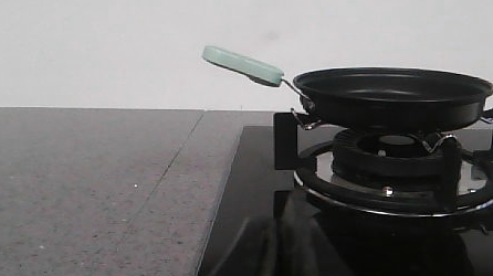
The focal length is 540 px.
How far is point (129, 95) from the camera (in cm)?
73.8
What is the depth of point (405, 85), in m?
0.522
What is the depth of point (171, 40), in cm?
71.6
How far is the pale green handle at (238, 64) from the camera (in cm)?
41.3
